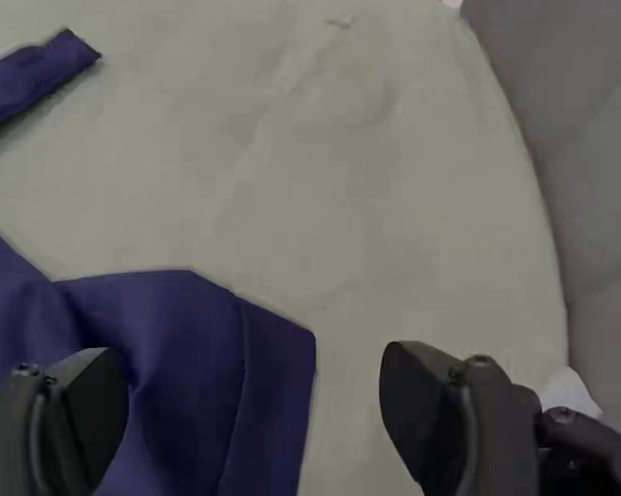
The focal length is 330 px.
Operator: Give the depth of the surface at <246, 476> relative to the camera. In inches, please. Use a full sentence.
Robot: The camera sees the surface at <246, 476> at a depth of 6.1 in.
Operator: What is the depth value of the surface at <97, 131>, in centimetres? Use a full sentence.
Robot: Along the camera's viewing axis, the surface at <97, 131> is 22.5 cm out.
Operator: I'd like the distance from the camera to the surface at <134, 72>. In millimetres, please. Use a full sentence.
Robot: The distance from the camera to the surface at <134, 72> is 262 mm.
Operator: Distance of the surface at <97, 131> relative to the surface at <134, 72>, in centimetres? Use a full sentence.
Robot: The Euclidean distance from the surface at <134, 72> to the surface at <97, 131> measures 8.6 cm.
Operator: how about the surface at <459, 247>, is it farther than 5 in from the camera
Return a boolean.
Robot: True
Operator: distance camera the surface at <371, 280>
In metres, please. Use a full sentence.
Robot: The range from the camera to the surface at <371, 280> is 0.232 m.
